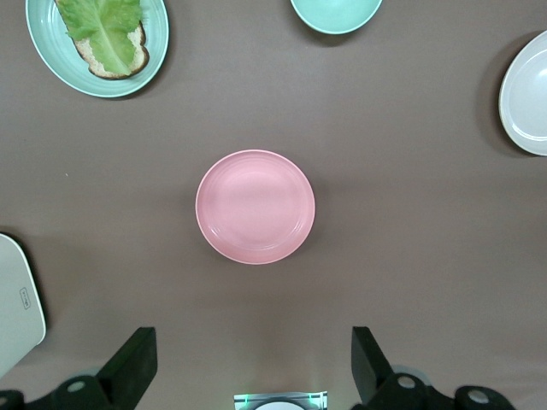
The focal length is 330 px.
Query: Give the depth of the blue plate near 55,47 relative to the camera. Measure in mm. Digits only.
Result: 493
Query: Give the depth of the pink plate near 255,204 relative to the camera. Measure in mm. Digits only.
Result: 571
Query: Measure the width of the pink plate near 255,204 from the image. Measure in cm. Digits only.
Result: 19.7
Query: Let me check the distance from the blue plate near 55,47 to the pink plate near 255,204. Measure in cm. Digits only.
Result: 38.5
